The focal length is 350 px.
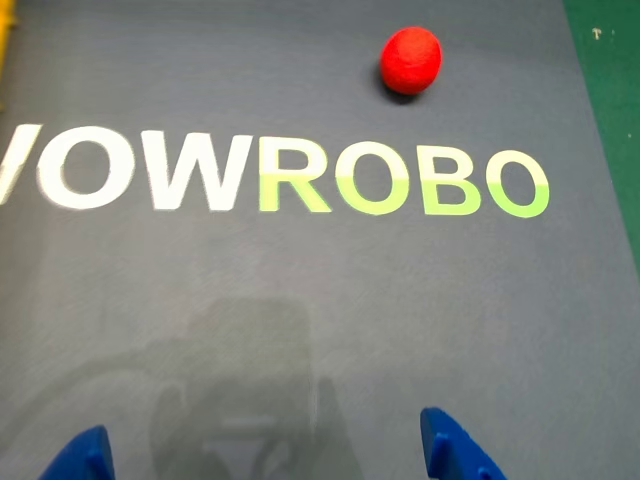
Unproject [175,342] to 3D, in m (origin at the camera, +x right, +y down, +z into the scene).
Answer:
(-0.065, 0.044, 0.159)

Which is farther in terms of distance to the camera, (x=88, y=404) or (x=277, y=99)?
(x=277, y=99)

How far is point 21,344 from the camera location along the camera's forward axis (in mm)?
148

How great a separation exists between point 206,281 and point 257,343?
0.039 metres

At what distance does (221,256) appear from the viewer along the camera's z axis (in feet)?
0.570

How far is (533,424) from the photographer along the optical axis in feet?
0.563

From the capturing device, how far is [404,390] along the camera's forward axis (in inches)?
6.60

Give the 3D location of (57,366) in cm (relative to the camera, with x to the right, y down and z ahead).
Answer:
(-11.2, 5.2, 14.8)

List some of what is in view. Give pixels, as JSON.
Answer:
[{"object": "red ball", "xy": [410, 60]}]

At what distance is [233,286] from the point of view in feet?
0.559

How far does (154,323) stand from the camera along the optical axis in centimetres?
16.0

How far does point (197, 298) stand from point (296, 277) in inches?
1.91

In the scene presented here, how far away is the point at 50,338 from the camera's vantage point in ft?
0.495

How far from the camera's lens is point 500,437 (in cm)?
16.7

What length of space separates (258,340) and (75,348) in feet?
0.258

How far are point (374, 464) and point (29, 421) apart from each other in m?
0.147
